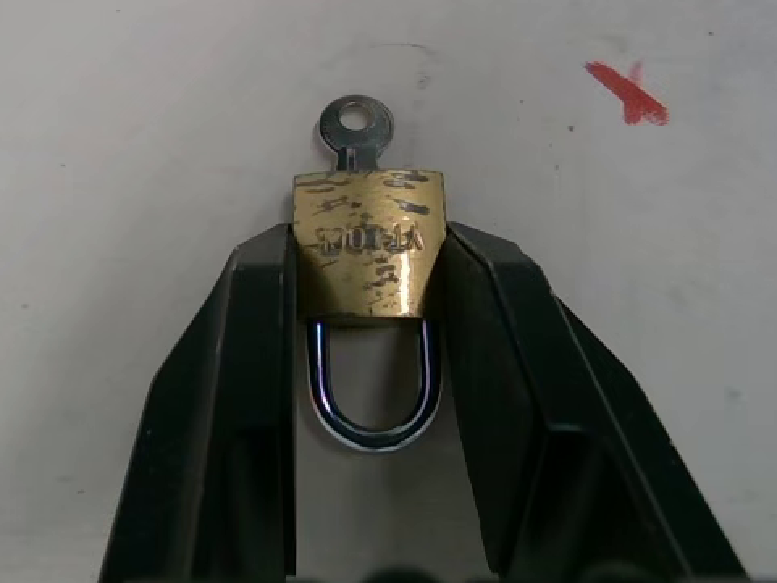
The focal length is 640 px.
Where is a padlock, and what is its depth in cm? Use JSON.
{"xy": [369, 223], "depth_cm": 9.1}
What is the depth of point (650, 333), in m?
0.098
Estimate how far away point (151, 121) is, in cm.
11.9
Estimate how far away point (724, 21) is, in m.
0.119
